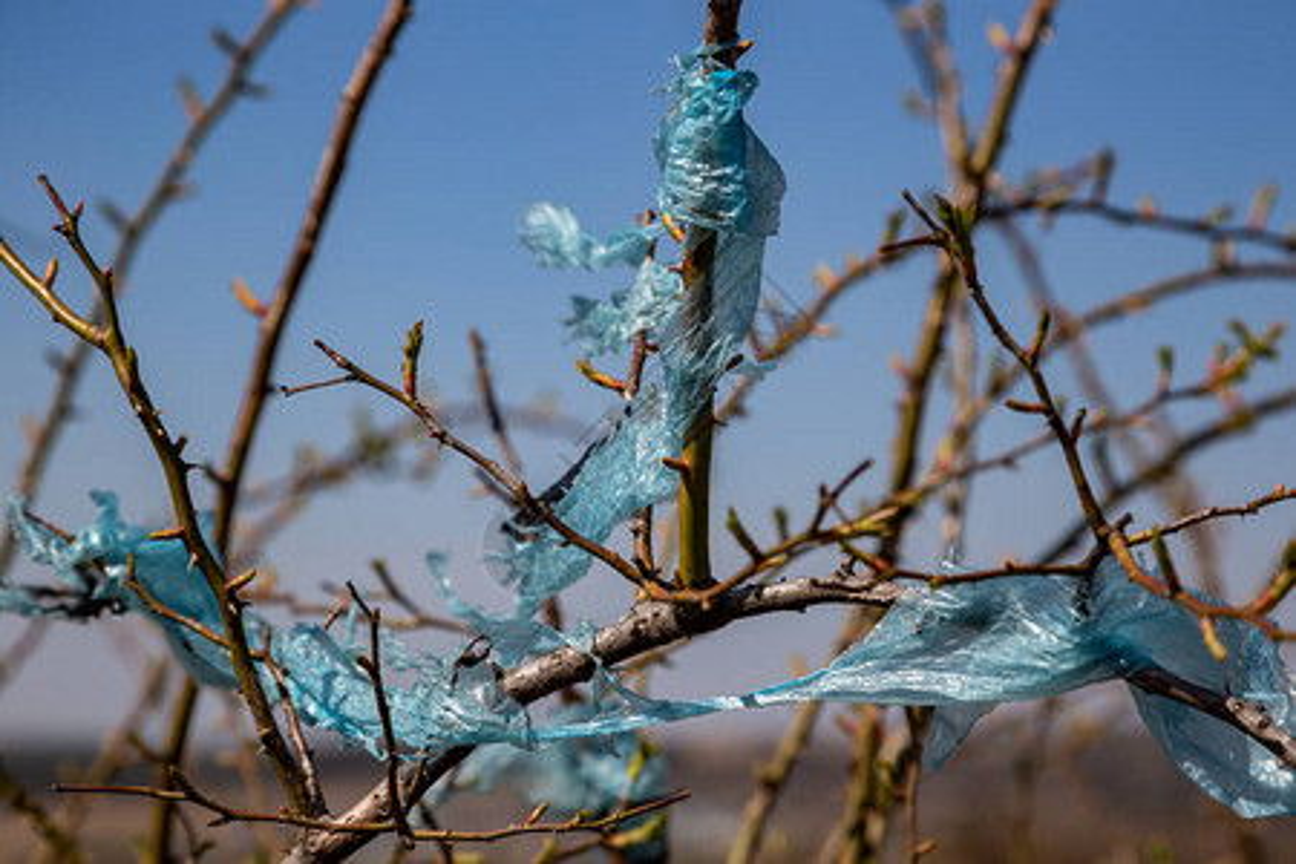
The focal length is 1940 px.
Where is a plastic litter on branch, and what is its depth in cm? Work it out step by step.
Position in the image: (686, 344)
Edge pixels: (531, 614), (744, 73)
Size in pixels = √((744 − 531)² + (614 − 73)²) = 581 px
Real size ≈ 22.9 cm
Depth = focal length × real size / size in pixels = 1940 × 22.9 / 581 = 76.5 cm
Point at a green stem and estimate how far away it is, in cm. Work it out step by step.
Position in the image: (701, 424)
Edge pixels: (692, 588), (701, 228)
Size in pixels = √((701 − 692)² + (588 − 228)²) = 360 px
Real size ≈ 14.1 cm
Depth = focal length × real size / size in pixels = 1940 × 14.1 / 360 = 76.0 cm
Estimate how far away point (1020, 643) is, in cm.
77.7
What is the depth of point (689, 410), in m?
0.764
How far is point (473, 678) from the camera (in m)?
0.776
